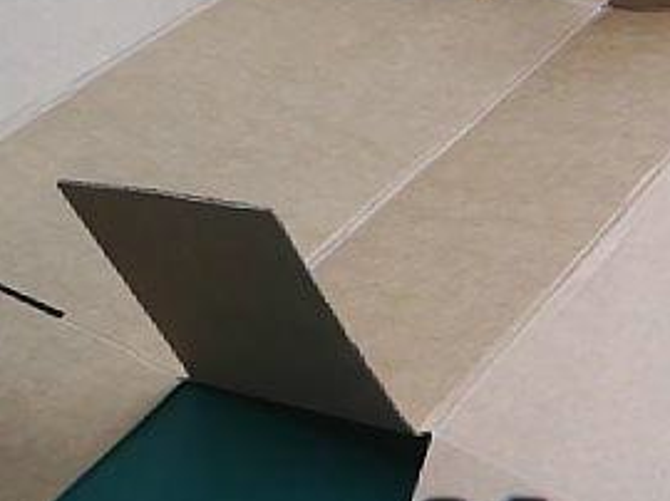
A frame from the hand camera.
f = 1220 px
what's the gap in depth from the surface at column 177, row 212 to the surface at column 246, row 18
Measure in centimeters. 26.0 centimeters
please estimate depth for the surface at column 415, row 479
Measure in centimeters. 36.0 centimeters
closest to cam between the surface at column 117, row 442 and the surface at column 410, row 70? the surface at column 117, row 442
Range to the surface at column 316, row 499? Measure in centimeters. 36.0 centimeters
